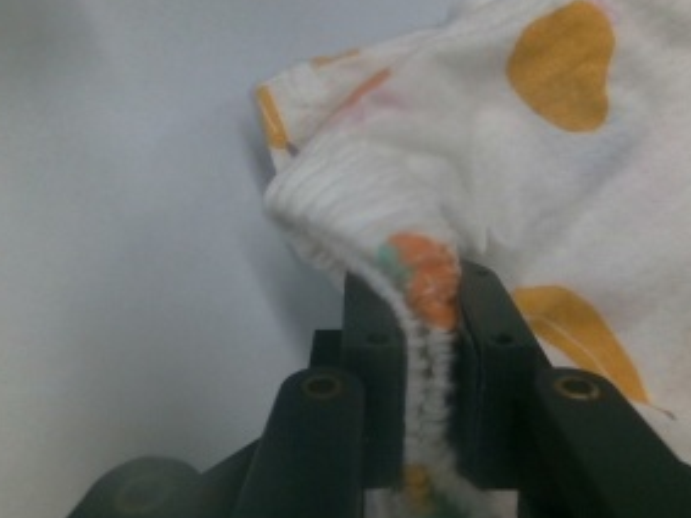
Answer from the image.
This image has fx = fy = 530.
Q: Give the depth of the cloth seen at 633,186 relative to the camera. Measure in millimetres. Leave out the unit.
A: 105
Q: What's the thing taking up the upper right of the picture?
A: It's a white cloth item printed with mustard-yellow and orange shapes.
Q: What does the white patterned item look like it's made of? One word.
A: Fabric
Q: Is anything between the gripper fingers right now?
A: Yes, a folded edge.
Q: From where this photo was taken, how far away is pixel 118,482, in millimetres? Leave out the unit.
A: 57
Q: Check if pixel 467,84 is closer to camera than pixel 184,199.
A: yes
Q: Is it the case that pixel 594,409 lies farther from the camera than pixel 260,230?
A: no
